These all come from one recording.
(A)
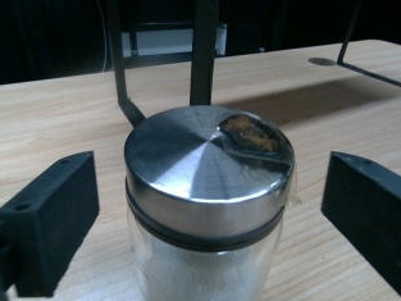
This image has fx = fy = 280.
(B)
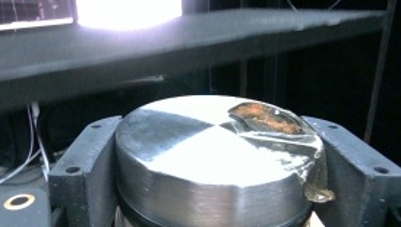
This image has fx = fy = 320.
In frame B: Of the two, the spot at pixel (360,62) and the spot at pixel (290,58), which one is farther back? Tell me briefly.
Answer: the spot at pixel (290,58)
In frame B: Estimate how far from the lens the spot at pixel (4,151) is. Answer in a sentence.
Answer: It's roughly 1743 mm from the lens.
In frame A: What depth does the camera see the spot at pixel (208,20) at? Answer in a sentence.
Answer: It's about 119 mm away.
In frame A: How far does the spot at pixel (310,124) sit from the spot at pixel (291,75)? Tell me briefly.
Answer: Roughly 142 mm.
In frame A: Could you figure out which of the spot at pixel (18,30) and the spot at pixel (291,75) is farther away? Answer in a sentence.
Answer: The spot at pixel (18,30) is deeper.
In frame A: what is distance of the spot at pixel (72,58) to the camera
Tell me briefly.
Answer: Maybe 1864 mm.
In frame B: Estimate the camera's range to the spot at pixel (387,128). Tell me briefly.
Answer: Estimated at 1137 mm.
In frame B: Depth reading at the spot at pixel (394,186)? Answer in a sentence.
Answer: I'd say 71 mm.
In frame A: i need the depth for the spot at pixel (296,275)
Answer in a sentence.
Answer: It's roughly 163 mm from the lens.
